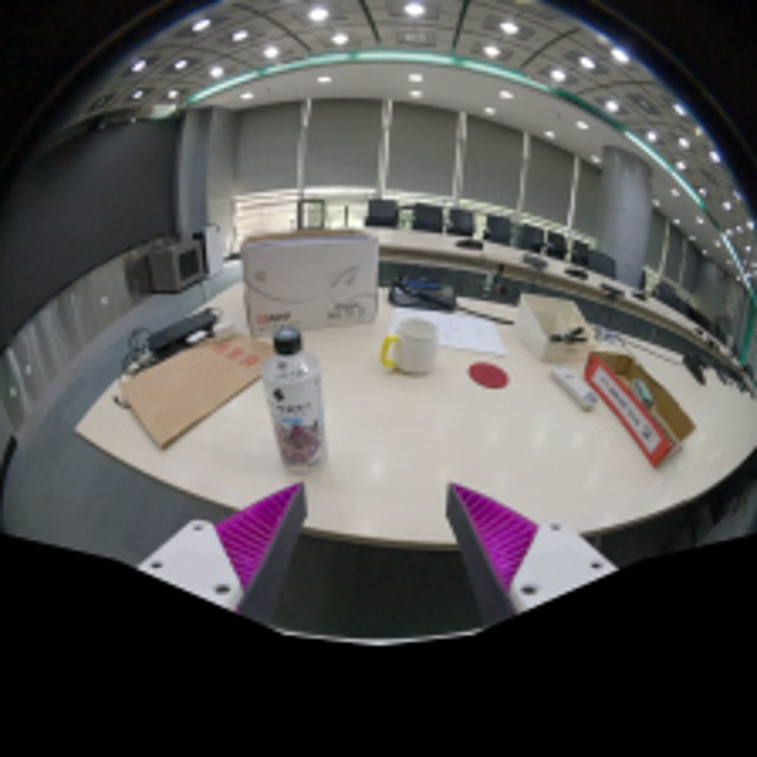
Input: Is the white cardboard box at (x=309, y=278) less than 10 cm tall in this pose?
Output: No.
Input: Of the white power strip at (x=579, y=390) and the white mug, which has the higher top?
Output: The white mug.
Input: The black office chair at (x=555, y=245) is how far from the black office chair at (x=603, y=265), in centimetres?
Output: About 246.1 cm.
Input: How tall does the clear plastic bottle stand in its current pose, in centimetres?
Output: About 19.0 cm.
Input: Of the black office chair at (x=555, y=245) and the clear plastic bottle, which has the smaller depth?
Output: The clear plastic bottle.
